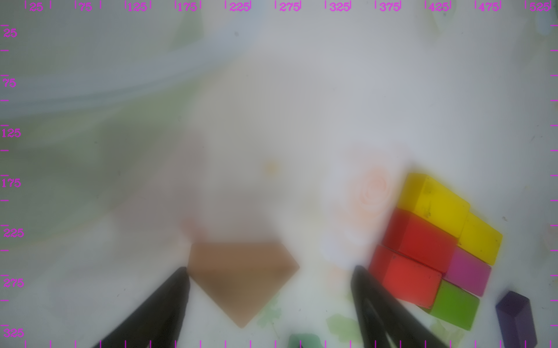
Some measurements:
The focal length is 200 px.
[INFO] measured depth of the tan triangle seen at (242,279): 9.7 cm
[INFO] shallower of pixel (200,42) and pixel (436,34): pixel (200,42)
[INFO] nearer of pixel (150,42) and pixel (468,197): pixel (150,42)
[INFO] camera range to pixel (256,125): 12.4 cm
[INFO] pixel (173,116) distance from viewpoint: 10.9 cm
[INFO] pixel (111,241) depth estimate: 10.4 cm
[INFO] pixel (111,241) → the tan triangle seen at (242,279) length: 7.2 cm
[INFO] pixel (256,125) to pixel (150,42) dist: 7.0 cm
